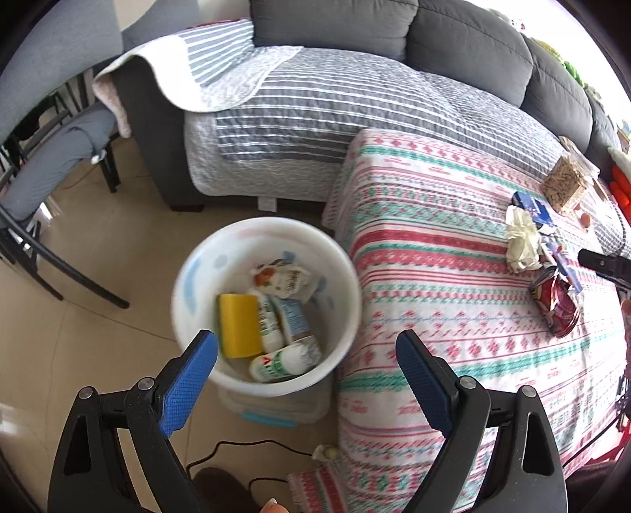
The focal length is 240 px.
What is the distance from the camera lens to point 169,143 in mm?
445

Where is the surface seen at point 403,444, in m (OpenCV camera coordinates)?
(0.075, 0.142, 0.144)

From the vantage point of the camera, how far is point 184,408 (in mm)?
68

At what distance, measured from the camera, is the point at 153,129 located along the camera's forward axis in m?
0.409

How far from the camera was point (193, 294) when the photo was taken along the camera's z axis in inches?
9.52

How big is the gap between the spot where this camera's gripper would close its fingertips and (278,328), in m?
0.229

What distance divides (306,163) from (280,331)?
0.329 meters

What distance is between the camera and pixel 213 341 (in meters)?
0.102

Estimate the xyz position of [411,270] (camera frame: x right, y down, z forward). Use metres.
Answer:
(0.102, 0.005, 0.226)

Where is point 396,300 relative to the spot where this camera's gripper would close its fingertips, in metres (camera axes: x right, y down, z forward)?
(0.081, -0.004, 0.081)

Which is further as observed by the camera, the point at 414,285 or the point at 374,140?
the point at 374,140

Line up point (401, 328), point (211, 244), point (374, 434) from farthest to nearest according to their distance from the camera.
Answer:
point (211, 244), point (401, 328), point (374, 434)

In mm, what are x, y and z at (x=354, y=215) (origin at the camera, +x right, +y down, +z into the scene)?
(56, -63, 293)

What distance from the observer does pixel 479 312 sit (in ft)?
0.668

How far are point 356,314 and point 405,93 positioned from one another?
1.413ft

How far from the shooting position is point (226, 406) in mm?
321

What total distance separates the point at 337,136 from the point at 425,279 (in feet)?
1.050

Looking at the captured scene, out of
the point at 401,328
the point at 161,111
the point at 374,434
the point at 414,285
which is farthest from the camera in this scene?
the point at 161,111

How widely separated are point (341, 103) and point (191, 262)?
1.180 ft

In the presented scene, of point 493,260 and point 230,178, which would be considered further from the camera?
point 230,178

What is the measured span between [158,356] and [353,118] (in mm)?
651

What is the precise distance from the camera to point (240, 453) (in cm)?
37.1

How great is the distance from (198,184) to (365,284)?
0.476 m

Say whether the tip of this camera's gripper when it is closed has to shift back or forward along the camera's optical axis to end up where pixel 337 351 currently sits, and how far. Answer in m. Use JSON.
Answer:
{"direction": "forward", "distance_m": 0.073}

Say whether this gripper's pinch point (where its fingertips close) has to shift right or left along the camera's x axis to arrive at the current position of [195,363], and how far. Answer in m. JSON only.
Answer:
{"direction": "left", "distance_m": 0.045}

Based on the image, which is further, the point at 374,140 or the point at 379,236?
the point at 374,140

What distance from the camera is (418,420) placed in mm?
153
